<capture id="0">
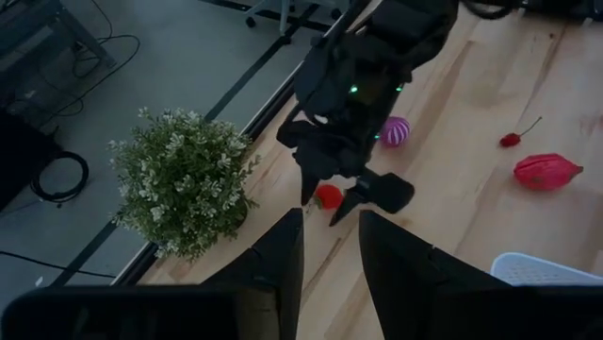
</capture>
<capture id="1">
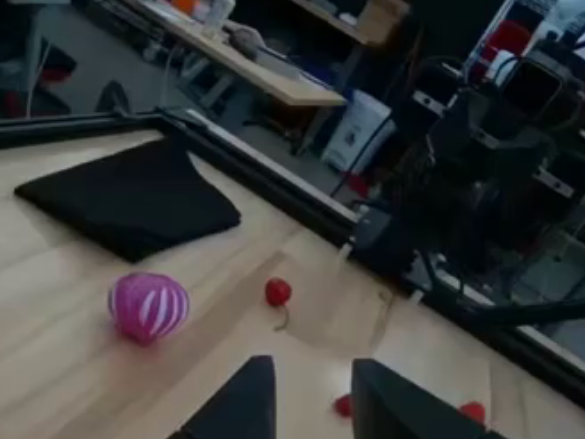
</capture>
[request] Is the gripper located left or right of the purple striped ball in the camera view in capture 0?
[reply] left
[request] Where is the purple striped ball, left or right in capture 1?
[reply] left
